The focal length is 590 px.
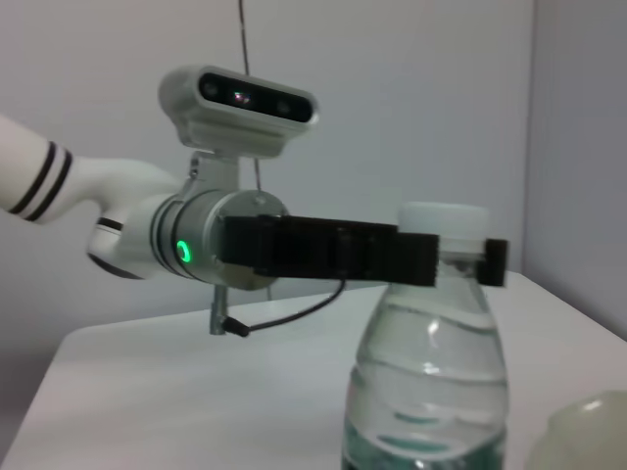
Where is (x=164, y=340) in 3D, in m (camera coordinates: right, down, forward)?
(-0.181, 0.121, 0.691)

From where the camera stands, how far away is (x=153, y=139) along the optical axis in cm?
70.6

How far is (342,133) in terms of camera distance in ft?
2.45

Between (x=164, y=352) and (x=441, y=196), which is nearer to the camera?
(x=164, y=352)

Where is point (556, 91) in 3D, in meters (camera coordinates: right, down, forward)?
(0.281, -0.172, 0.710)

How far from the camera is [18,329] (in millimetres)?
737

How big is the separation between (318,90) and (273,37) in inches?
3.17

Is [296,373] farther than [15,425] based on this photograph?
No

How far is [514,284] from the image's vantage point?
2.556 ft

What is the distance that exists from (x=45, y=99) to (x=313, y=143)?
309 millimetres

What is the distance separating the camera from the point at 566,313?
0.69 m

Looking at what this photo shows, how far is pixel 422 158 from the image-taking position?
30.56 inches

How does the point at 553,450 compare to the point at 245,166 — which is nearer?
the point at 553,450

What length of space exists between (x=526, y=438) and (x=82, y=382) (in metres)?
0.43

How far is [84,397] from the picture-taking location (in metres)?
0.58

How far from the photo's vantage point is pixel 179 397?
570mm

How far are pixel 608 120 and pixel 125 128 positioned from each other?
53.1 cm

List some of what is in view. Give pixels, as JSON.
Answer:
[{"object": "bottle", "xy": [425, 372]}]
